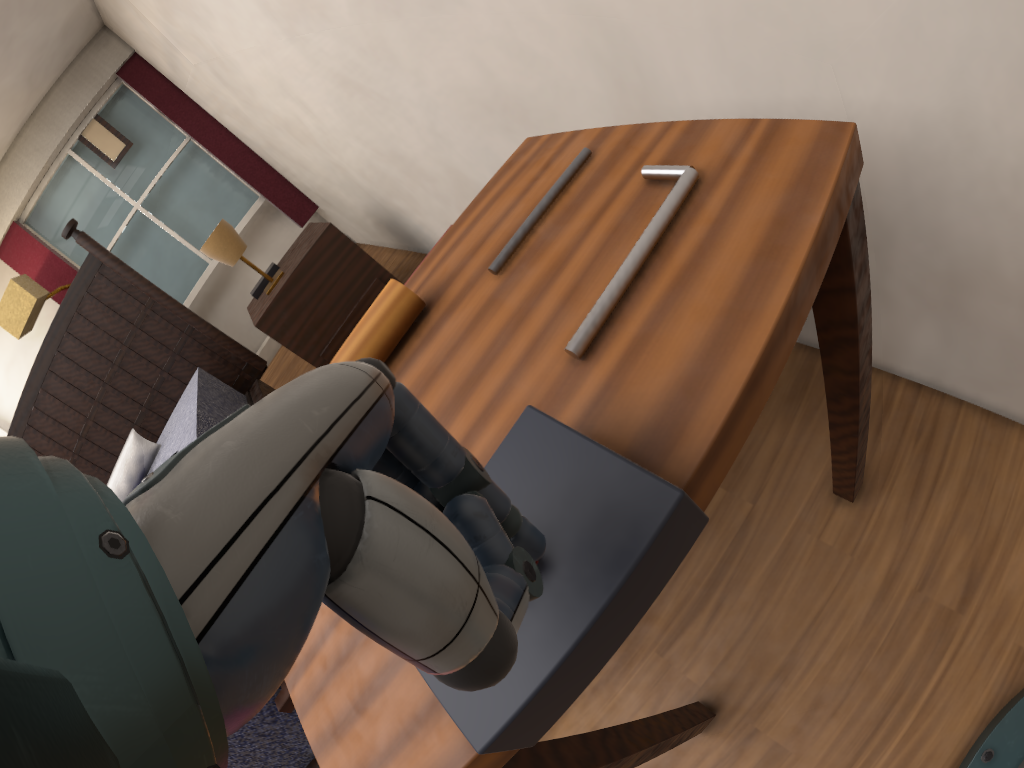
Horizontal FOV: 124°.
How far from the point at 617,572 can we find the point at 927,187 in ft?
2.171

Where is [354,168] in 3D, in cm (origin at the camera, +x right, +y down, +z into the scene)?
(-69.7, -95.4, 186.4)

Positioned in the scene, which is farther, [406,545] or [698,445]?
[698,445]

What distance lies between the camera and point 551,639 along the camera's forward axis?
167mm

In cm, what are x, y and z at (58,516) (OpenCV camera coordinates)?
(-4.6, 1.4, 3.1)

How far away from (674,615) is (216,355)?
2448 millimetres

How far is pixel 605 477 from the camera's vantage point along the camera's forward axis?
0.192 metres

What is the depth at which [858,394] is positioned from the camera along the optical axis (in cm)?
45.0

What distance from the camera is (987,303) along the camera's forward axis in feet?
1.511

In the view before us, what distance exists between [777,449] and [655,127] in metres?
0.780

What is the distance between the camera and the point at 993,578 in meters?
0.477

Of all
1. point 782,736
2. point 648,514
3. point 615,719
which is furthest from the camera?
point 615,719

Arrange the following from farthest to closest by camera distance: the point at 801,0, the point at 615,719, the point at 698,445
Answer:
the point at 615,719 > the point at 801,0 > the point at 698,445

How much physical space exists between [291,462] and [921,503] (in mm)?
1024

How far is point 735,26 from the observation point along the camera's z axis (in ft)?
1.404

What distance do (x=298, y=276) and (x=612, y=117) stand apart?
161.0 centimetres

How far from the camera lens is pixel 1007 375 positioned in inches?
20.14

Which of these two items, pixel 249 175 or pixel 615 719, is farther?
pixel 249 175

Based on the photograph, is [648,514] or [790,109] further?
[790,109]

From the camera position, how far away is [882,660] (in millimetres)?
555

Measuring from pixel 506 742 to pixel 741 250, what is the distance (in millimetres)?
291

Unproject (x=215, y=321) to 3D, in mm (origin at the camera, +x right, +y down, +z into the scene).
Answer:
(-2294, -484, 3138)

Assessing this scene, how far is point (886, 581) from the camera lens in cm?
62.5
